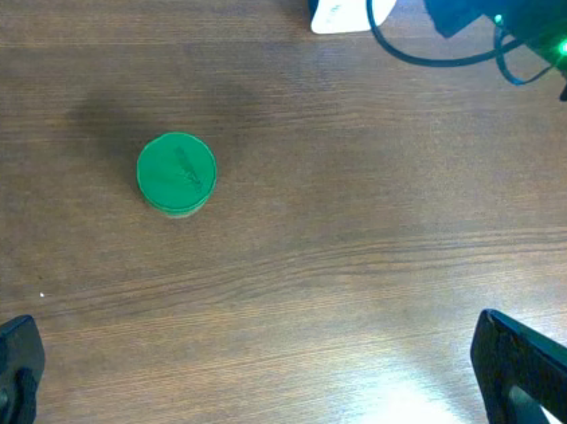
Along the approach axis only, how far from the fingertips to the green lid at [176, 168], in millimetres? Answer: approximately 260 mm
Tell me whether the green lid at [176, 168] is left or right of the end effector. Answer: left
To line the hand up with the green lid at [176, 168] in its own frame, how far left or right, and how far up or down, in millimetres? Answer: left 69 mm, down 76 mm
